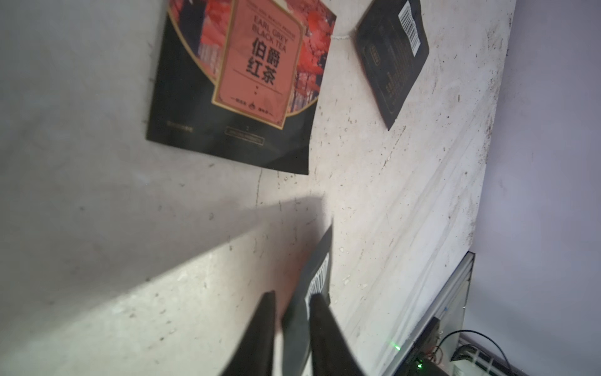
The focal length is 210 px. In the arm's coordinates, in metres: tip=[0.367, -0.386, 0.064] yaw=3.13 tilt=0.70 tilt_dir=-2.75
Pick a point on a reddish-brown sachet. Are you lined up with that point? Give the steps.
Reddish-brown sachet: pixel (247, 81)
Where the gripper would land if it went straight down: (253, 262)
Error right in the picture: about -0.003 m
Error up in the picture: about 0.093 m
Picture right, in the arm's axes = (cos(yaw), sin(yaw)) = (cos(3.13), sin(3.13)) = (-1.000, 0.012)
Picture up, in the arm's axes = (-sin(yaw), cos(yaw)) = (-0.012, -1.000)
Move = error right * picture right + error up * picture up = -0.003 * (-1.000, 0.012) + 0.093 * (-0.012, -1.000) = (0.002, -0.093) m
New position = tip + move = (0.367, -0.386) + (0.002, -0.093) = (0.369, -0.479) m
Distance to move = sqrt(0.002^2 + (-0.093)^2) = 0.093 m
Lined up (within 0.02 m)? 0.093 >= 0.02, so no
